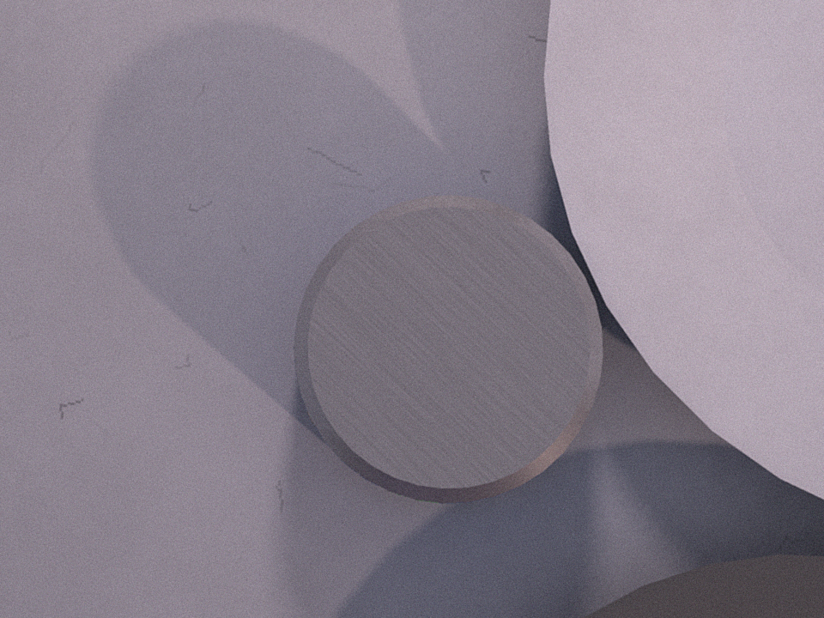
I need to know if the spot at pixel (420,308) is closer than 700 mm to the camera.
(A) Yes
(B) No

(A) Yes

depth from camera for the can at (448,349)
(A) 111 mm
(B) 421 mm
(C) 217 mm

(B) 421 mm

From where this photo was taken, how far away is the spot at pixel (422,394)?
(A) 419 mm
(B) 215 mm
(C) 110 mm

(A) 419 mm

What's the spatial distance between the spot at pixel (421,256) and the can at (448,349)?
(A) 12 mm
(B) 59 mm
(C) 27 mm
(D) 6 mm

(C) 27 mm

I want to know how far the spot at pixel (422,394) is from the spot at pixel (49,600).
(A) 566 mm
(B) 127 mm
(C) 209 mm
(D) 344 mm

(B) 127 mm

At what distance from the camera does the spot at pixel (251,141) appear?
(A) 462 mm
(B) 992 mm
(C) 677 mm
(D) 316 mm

(A) 462 mm

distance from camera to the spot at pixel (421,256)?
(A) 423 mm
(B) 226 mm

(A) 423 mm

